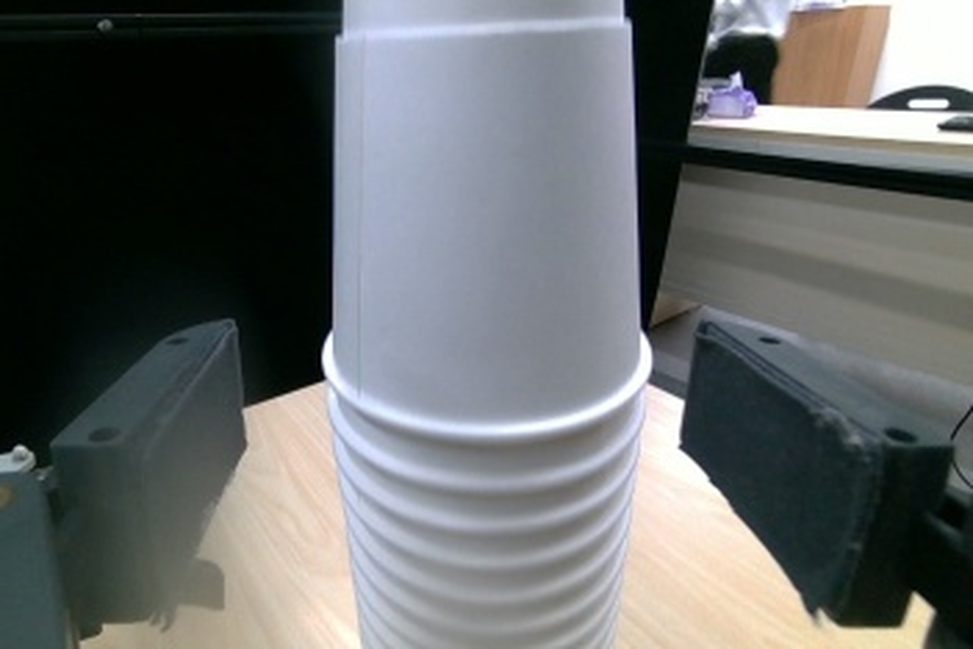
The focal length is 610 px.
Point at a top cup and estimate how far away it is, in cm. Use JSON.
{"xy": [486, 192], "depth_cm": 11.5}
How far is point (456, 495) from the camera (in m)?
0.138
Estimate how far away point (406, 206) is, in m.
0.120
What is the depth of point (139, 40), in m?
1.060
